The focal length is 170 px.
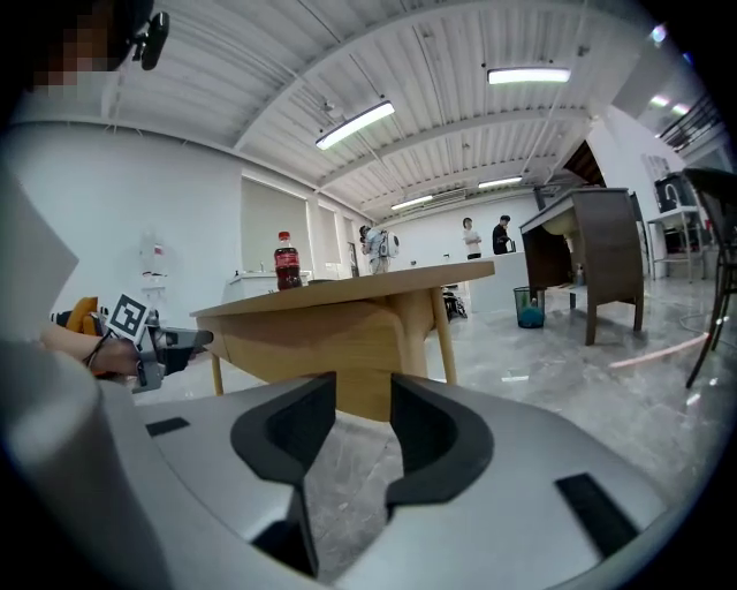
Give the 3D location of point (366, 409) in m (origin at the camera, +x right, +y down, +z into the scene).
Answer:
(0.001, 0.112, 0.146)

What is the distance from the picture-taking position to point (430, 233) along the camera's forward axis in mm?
5053

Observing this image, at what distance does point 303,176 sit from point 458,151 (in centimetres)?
324.6

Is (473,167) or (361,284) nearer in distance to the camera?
(361,284)

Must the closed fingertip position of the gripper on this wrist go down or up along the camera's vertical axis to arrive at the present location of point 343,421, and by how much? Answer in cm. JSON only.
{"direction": "down", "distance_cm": 40.1}

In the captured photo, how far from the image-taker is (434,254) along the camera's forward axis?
199.29 inches

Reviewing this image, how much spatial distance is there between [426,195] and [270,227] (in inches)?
155.02

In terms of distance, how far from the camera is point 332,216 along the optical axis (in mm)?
4280

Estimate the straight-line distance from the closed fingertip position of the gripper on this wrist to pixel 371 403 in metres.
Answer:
0.06

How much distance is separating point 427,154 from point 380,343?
4192 mm

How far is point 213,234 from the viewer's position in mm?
1747

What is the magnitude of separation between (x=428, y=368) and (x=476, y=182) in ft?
17.01

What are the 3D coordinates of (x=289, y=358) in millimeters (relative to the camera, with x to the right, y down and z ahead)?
(-92, 82, 192)

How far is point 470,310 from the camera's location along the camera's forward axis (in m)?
1.84

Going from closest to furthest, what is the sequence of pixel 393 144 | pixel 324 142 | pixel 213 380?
pixel 213 380
pixel 324 142
pixel 393 144

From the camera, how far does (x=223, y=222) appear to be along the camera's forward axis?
1.87m

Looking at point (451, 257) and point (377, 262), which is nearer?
point (377, 262)

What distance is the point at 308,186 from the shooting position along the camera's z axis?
338.3cm

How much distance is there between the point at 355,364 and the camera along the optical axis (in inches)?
5.71

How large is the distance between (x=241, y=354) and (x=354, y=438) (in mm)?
418

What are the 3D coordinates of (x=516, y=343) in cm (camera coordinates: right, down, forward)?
(86.8, 30.6, 79.9)

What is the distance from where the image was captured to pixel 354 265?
4932 millimetres

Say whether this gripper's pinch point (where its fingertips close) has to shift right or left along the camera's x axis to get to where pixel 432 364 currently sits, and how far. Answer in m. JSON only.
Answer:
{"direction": "right", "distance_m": 0.356}

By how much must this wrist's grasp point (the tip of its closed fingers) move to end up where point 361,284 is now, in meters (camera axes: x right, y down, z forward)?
(0.004, -0.058, 0.012)

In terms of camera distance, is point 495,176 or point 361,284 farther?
point 495,176

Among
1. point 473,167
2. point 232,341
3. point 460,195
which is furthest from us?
point 460,195

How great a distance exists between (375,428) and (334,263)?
3948 millimetres
